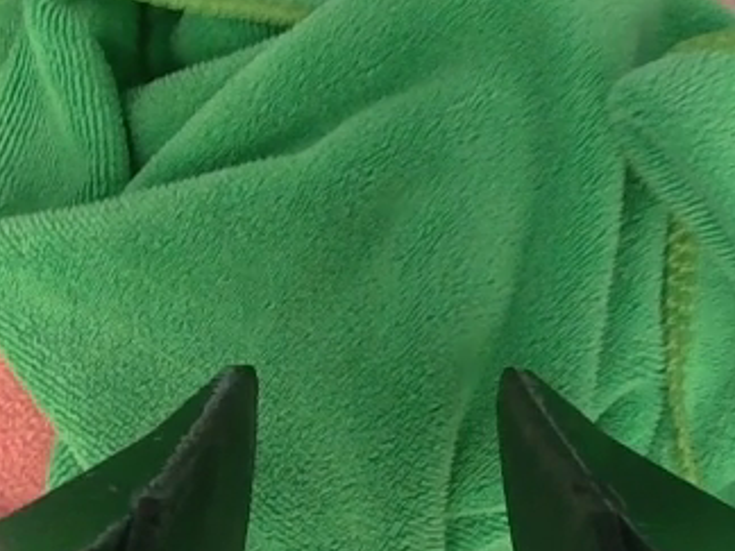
(1) My fingers vs the bright green towel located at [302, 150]: how far apart, left to right?
Solution: 12 millimeters to the left
(2) Estimate how far from the lens the bright green towel is.
Solution: 151 millimeters
